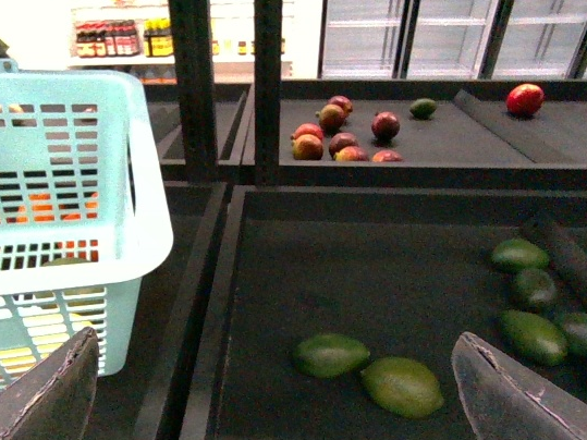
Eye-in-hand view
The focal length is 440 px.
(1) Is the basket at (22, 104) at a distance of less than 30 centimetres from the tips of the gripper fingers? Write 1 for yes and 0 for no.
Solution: 0
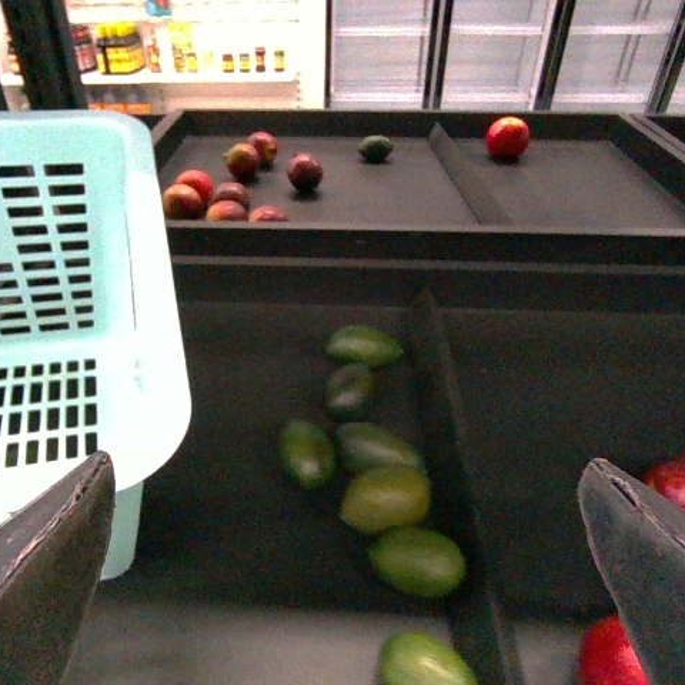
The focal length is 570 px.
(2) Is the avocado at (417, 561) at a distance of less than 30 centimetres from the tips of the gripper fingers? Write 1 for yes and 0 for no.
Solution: 0
